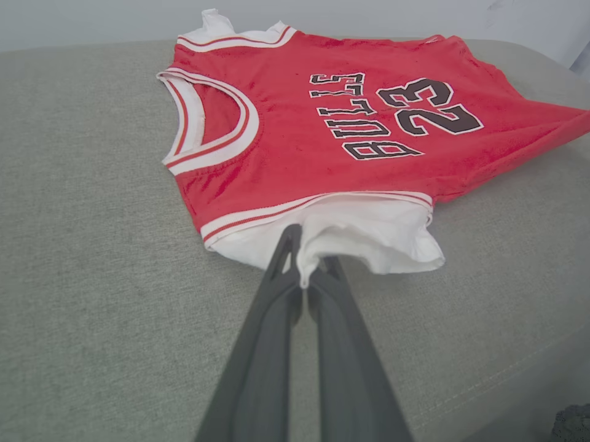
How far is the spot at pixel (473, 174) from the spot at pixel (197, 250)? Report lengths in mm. 246
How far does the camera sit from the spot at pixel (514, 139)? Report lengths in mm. 280
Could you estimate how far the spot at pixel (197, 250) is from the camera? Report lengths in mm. 213
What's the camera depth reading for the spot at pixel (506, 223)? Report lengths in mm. 255
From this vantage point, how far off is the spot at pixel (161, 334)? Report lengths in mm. 185
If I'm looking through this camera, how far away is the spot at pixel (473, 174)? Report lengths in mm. 265
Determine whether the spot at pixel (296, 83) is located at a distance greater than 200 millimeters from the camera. Yes.
